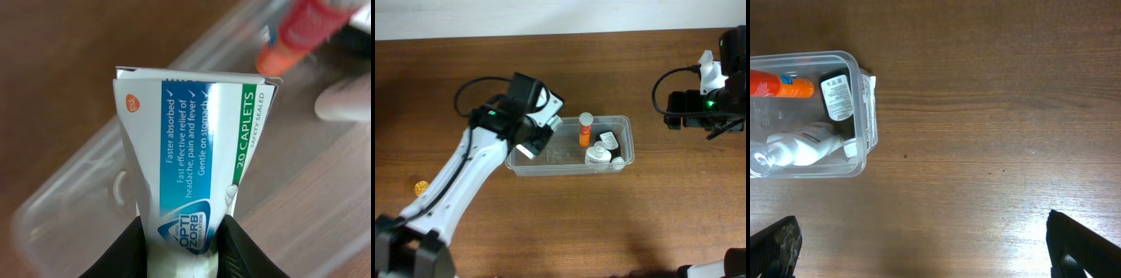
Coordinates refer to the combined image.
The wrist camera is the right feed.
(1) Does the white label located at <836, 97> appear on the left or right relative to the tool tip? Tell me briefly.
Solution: The white label located at <836, 97> is positioned to the gripper's left.
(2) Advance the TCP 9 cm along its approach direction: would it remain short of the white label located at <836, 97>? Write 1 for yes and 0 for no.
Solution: 1
